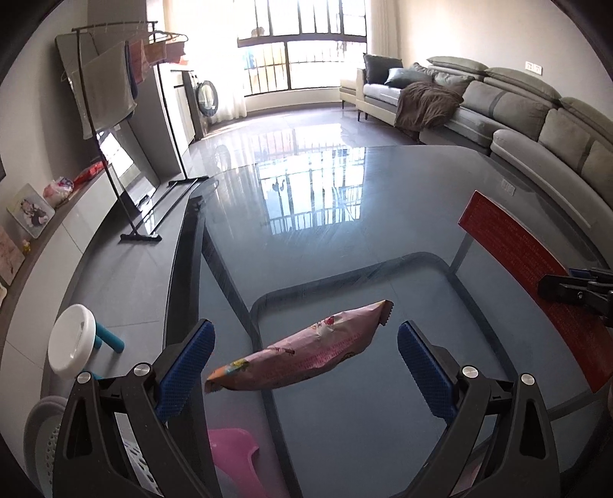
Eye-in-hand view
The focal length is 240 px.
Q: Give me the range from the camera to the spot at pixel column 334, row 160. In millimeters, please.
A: 397 millimeters
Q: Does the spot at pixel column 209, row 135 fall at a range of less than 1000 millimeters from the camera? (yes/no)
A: no
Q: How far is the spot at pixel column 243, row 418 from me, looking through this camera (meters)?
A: 0.130 meters
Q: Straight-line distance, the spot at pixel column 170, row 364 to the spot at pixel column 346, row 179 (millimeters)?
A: 337 millimeters
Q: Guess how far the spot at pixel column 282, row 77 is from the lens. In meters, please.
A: 2.587 meters
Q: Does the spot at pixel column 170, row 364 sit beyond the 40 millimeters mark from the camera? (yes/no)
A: yes
